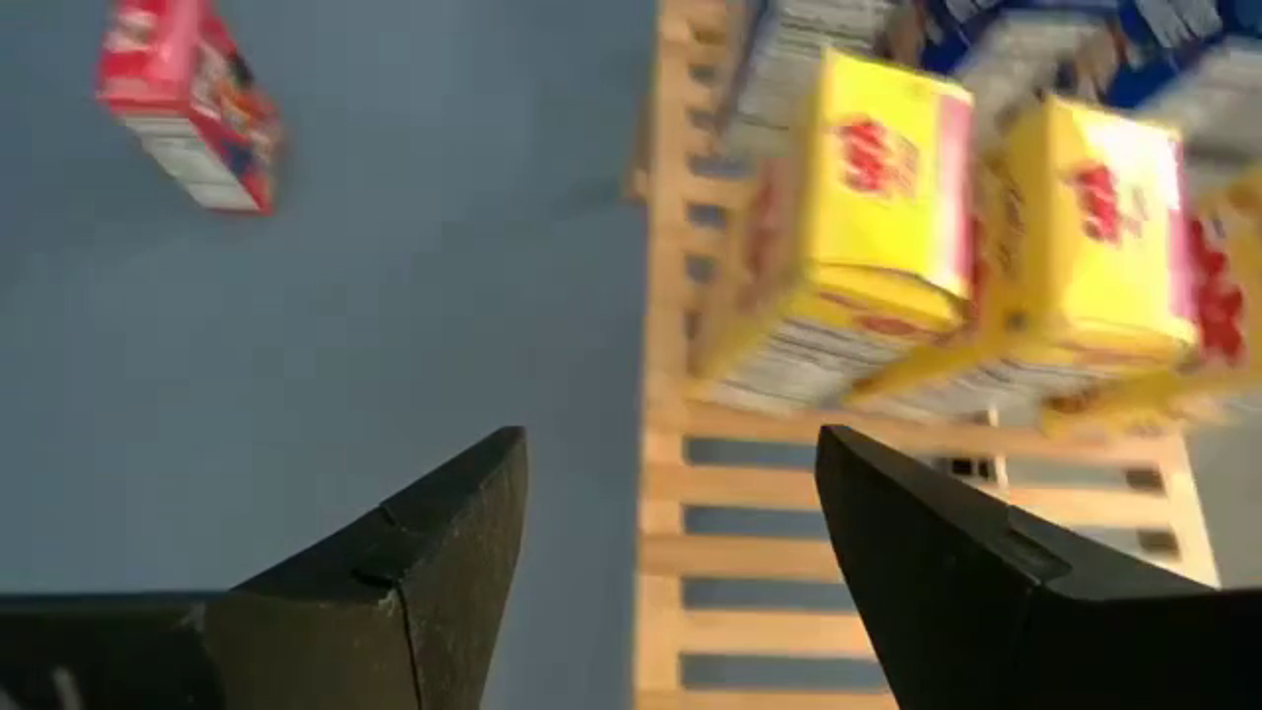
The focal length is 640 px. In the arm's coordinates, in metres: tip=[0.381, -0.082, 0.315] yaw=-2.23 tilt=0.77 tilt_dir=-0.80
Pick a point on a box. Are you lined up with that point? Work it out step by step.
Box: at (178, 89)
Spot straight below the gripper: (572, 578)
Offset right in the image ≈ -0.224 m
Offset up in the image ≈ 0.227 m
Image right, in the arm's axes = (cos(yaw), sin(yaw)) = (cos(-2.23), sin(-2.23)) = (-0.612, -0.790)
Image up, in the arm's axes = (-sin(yaw), cos(yaw)) = (0.790, -0.612)
Move = offset right * image right + offset up * image up = -0.224 * (-0.612, -0.790) + 0.227 * (0.790, -0.612) = (0.316, 0.038) m
New position = tip + move = (0.381, -0.082) + (0.316, 0.038) = (0.697, -0.044) m
Length of the move = sqrt(0.316^2 + 0.038^2) = 0.318 m
Lined up (within 0.02 m)? 0.318 >= 0.02, so no
